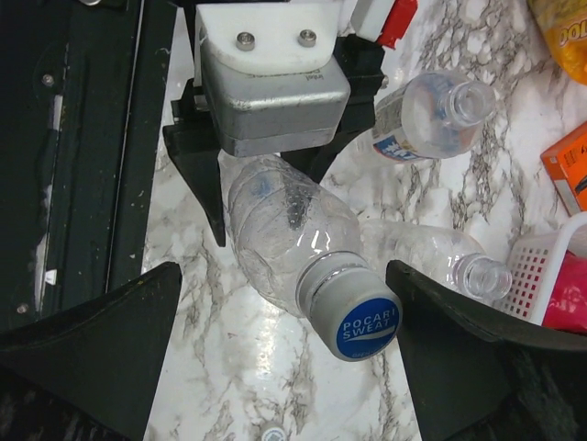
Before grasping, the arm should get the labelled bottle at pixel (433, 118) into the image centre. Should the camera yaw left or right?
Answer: right
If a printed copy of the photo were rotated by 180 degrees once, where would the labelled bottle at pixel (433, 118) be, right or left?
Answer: left
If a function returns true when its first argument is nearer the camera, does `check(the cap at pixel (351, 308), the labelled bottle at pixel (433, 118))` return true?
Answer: yes
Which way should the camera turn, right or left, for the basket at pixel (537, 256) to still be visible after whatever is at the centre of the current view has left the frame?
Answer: right
